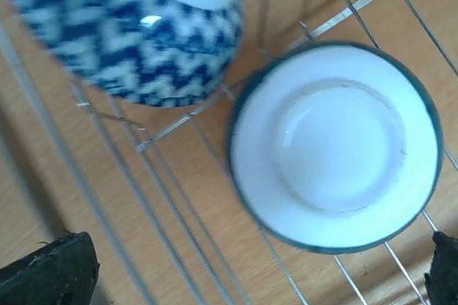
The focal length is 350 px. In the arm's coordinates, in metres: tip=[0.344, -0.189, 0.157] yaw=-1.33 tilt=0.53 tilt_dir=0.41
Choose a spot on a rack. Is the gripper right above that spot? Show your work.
Rack: pixel (147, 142)
Going straight down, the gripper lands at: (274, 215)
Gap right in the picture: about -0.097 m
Gap up in the picture: about 0.036 m
Picture right, in the arm's axes = (cos(yaw), sin(yaw)) = (cos(-1.33), sin(-1.33)) = (0.238, -0.971)
Picture up, in the arm's axes = (-sin(yaw), cos(yaw)) = (0.971, 0.238)
Move = gap right * picture right + gap up * picture up = -0.097 * (0.238, -0.971) + 0.036 * (0.971, 0.238) = (0.012, 0.103) m
New position = tip + move = (0.344, -0.189) + (0.012, 0.103) = (0.356, -0.086) m
Length of the move = sqrt(0.012^2 + 0.103^2) = 0.104 m
Lined up (within 0.02 m)? 0.104 >= 0.02, so no
